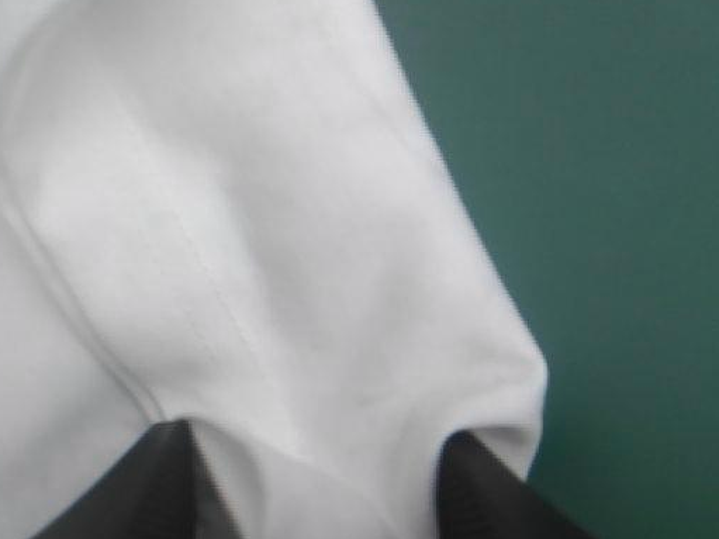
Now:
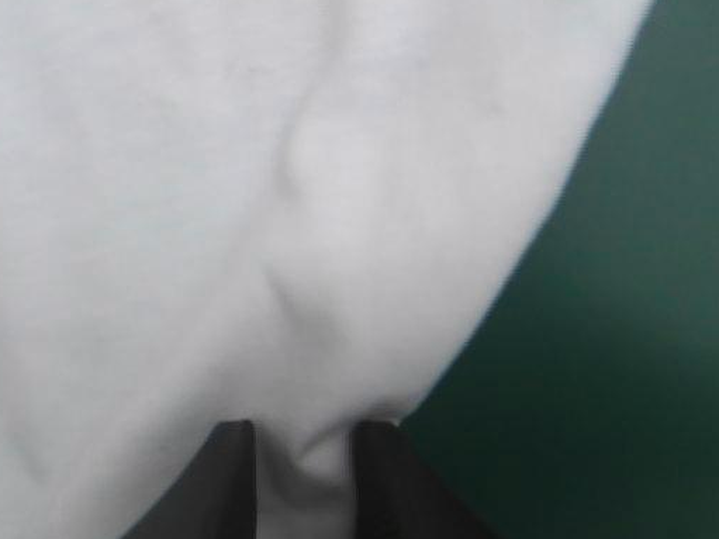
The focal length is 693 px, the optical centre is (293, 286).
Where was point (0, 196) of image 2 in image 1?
out of view
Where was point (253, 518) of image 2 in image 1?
on the gripper
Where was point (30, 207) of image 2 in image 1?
out of view
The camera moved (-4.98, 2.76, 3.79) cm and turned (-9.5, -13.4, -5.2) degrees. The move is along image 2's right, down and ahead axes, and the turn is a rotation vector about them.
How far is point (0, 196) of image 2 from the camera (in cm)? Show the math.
Match in image 1: out of view, so can't triangulate
Depth ≈ 11.8 cm
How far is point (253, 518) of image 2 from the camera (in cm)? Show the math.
Match in image 1: it moves with the camera, so can't triangulate
Depth ≈ 11.6 cm
